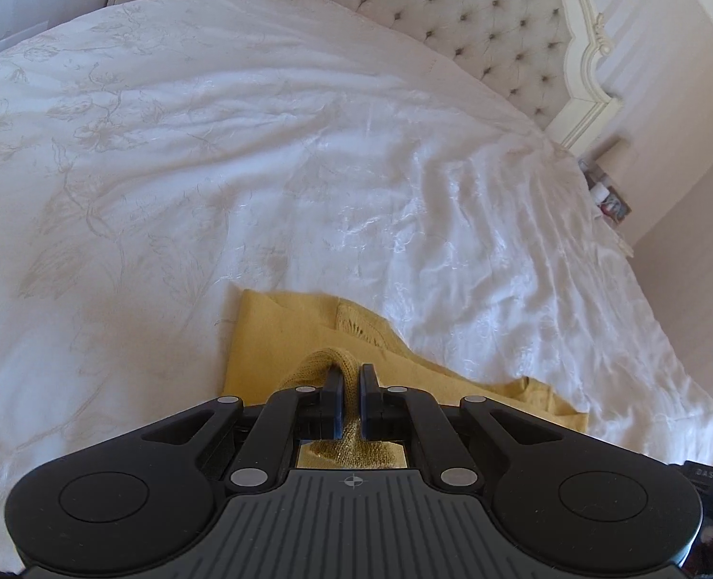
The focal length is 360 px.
What's the distance from my viewpoint to pixel x=477, y=63? Roughly is fine.
118 centimeters
What's the distance from my viewpoint to pixel x=79, y=389? Roughly is fine.
16 centimeters
What's the distance from my viewpoint to pixel x=539, y=225? Roughly is fine.
63 centimeters
What's the distance from my viewpoint to pixel x=508, y=91? Roughly is fine.
126 centimeters
